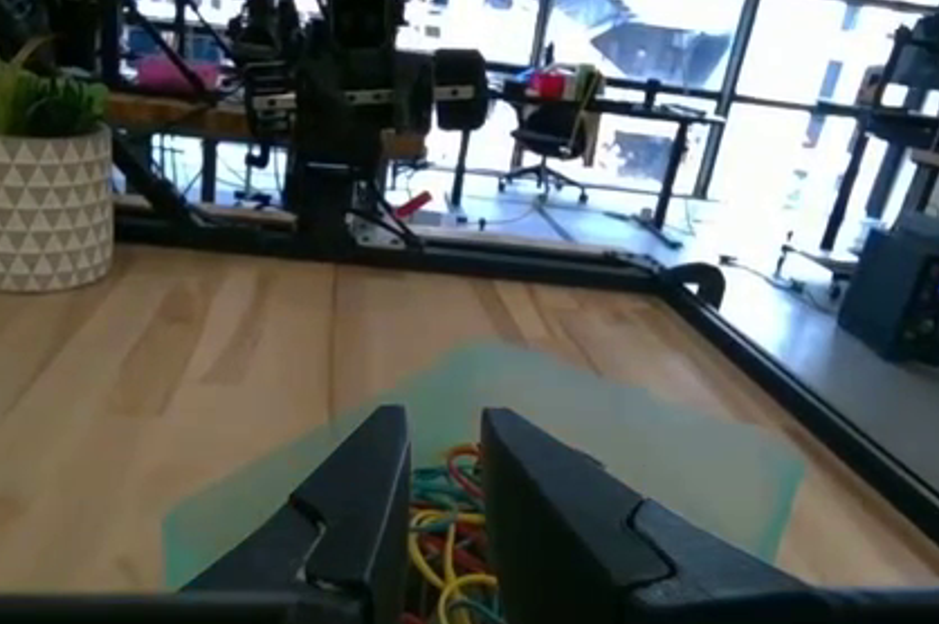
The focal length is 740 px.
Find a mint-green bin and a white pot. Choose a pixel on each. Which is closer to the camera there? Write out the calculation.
Mint-green bin: pixel (722, 470), depth ≈ 39.9 cm
White pot: pixel (28, 216), depth ≈ 55.8 cm
Compare the depths: 39.9 < 55.8
Closer to the camera: mint-green bin
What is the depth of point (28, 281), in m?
0.58
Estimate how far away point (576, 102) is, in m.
3.86
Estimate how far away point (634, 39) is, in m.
4.45
